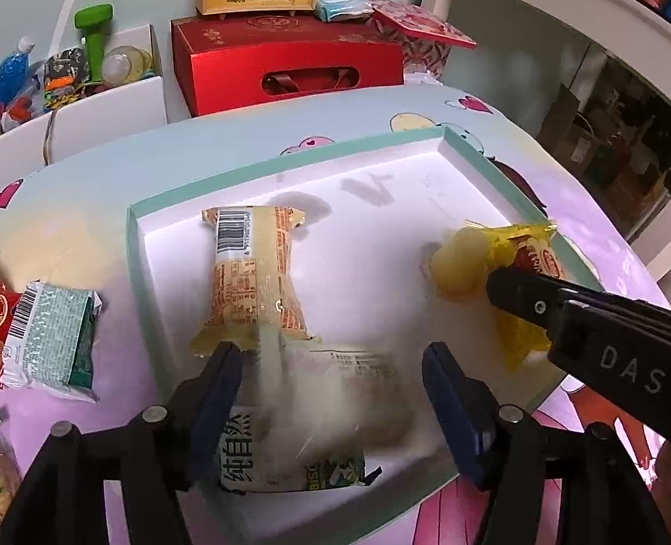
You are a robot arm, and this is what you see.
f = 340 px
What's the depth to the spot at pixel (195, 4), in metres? 0.426 m
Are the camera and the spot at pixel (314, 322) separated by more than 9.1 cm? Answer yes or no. yes
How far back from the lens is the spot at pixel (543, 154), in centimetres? 36.0 cm
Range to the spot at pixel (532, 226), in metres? 0.200 m
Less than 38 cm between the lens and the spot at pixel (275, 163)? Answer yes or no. yes
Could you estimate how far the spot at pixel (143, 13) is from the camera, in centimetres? 39.5 cm
